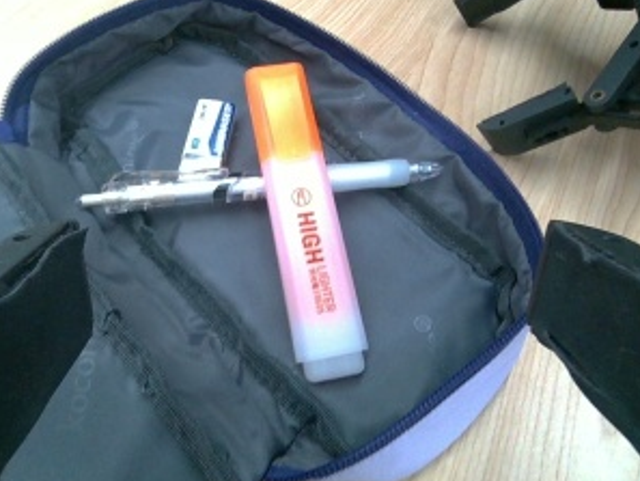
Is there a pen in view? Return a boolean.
True
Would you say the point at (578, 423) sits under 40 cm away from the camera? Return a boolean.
True
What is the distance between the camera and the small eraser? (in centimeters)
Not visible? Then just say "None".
20.0 cm.
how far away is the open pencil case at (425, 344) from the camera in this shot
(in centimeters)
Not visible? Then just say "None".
17.5 cm.
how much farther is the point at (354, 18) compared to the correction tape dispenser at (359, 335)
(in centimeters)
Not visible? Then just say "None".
None
